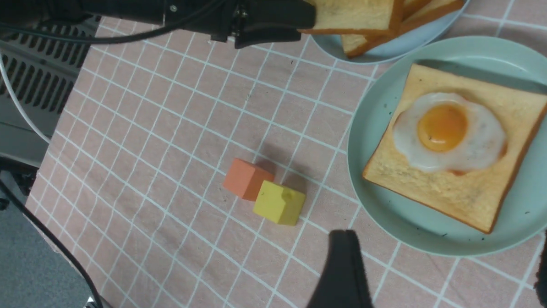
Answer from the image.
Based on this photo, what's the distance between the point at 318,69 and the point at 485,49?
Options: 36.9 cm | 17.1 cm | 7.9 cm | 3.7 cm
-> 17.1 cm
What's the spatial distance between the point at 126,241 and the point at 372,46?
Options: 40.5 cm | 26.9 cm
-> 40.5 cm
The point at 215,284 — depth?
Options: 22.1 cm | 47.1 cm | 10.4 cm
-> 47.1 cm
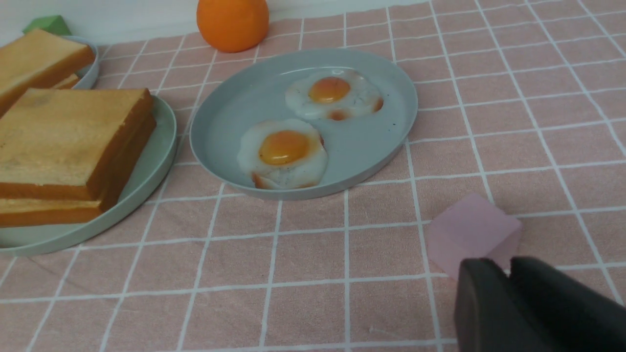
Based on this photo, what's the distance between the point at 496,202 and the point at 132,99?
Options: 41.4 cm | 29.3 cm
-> 29.3 cm
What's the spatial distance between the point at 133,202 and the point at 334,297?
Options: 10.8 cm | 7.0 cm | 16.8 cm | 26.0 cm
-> 16.8 cm
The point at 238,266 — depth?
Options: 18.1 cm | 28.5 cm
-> 28.5 cm
